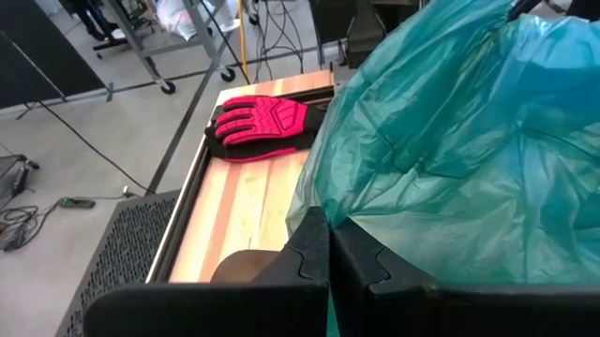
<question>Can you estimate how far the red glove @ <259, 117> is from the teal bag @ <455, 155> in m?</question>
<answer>0.502 m</answer>
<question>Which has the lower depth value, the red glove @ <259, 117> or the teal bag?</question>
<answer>the teal bag</answer>
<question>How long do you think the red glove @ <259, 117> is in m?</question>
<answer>0.222 m</answer>
